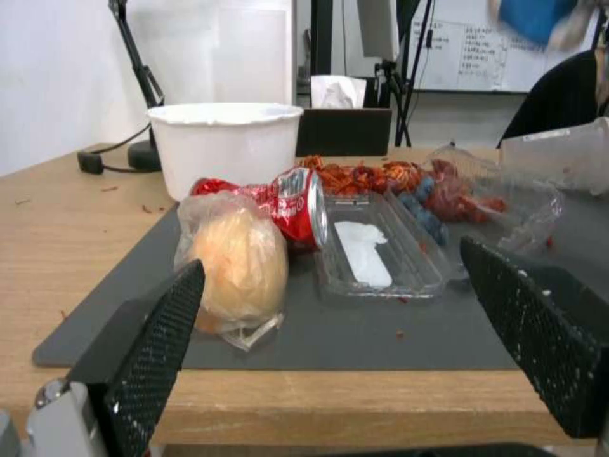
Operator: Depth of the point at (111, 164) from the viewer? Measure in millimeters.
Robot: About 627 millimeters
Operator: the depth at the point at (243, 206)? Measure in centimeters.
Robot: About 23.8 centimeters
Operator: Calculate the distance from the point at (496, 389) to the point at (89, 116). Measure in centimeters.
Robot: About 92.3 centimeters
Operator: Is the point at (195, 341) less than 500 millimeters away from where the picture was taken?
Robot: Yes
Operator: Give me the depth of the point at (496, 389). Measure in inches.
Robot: About 7.3 inches
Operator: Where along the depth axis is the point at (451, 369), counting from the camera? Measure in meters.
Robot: About 0.200 meters
